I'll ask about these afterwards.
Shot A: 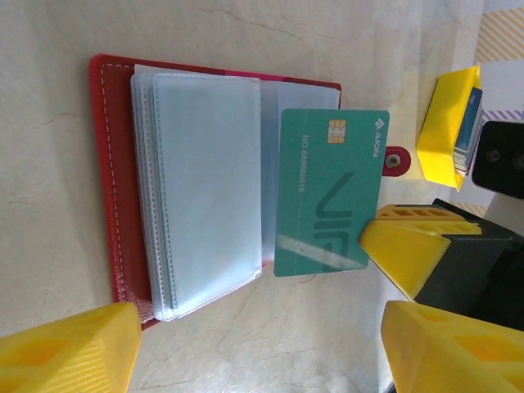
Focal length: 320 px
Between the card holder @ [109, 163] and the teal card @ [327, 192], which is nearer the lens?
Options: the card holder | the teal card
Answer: the card holder
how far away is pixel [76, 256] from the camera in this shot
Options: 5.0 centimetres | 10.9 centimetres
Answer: 10.9 centimetres
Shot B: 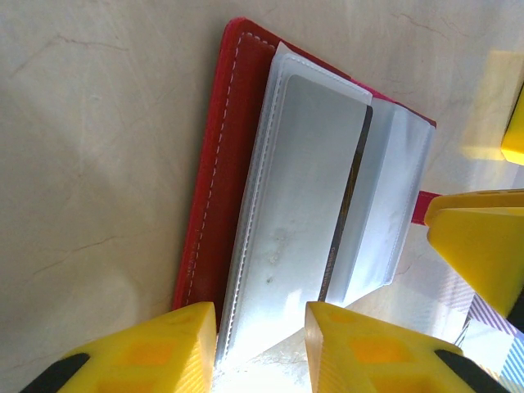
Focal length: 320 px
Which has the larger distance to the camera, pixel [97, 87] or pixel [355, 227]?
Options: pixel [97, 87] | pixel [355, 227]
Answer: pixel [355, 227]
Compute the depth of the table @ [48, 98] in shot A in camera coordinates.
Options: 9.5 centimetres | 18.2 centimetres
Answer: 9.5 centimetres
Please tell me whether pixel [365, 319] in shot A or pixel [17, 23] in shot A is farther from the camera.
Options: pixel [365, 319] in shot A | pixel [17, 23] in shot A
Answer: pixel [365, 319] in shot A
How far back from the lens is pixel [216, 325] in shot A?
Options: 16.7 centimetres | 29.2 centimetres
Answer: 16.7 centimetres
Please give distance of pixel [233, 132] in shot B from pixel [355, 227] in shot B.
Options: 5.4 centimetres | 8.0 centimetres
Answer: 8.0 centimetres
